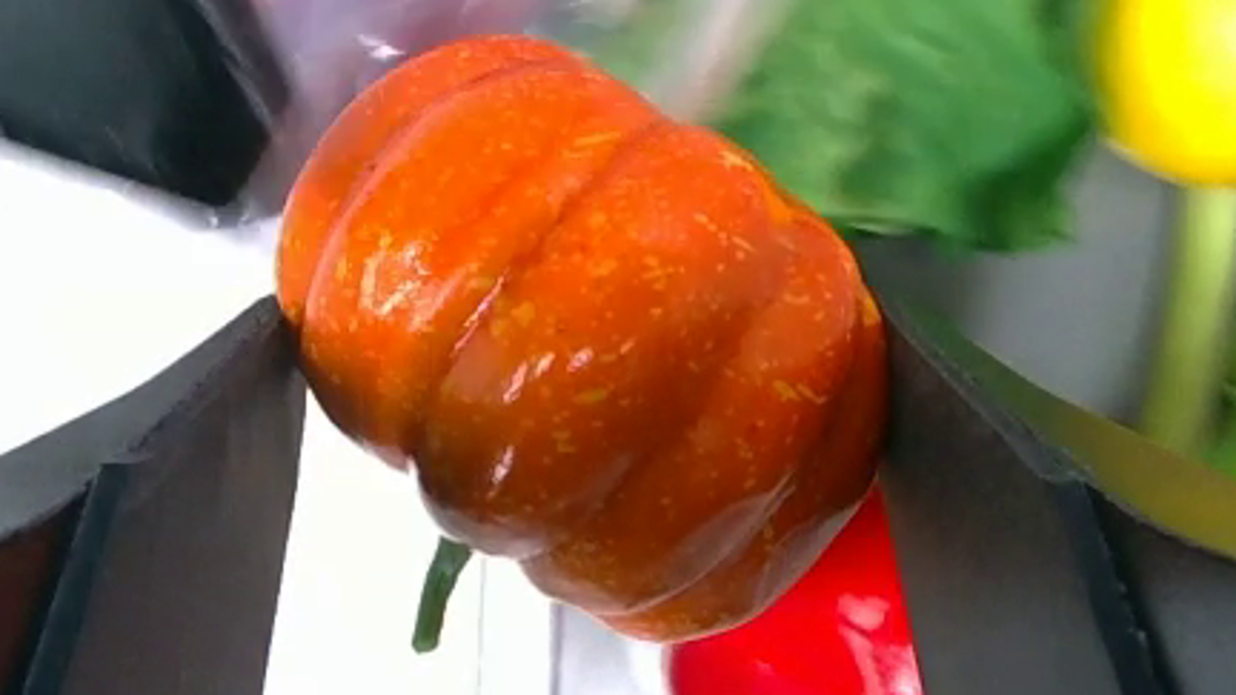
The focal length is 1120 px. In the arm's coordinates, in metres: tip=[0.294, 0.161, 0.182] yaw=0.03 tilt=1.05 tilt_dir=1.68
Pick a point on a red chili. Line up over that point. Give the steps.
Red chili: pixel (805, 693)
Where the gripper would land: (590, 329)
Offset right in the image ≈ 0.028 m
Offset up in the image ≈ -0.072 m
Image right, in the arm's axes = (cos(yaw), sin(yaw)) = (cos(0.03), sin(0.03)) = (1.000, 0.030)
Image up, in the arm's axes = (-sin(yaw), cos(yaw)) = (-0.030, 1.000)
Move = offset right · image right + offset up · image up = 0.028 · (1.000, 0.030) + (-0.072) · (-0.030, 1.000) = (0.030, -0.071) m
Target = tip + move = (0.294, 0.161) + (0.030, -0.071) = (0.324, 0.090) m
Length of the move = √(0.030² + (-0.071)²) = 0.077 m
Lined up before moving (within 0.02 m)? 0.077 ≥ 0.02, so no
